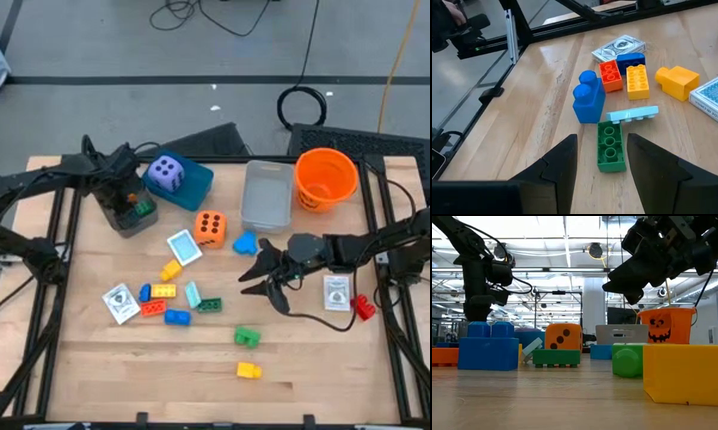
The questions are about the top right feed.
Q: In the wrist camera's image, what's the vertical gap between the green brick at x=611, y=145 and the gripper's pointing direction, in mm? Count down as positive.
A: 68
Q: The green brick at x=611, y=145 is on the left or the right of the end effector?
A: right
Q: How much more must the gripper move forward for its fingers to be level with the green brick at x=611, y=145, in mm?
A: 105
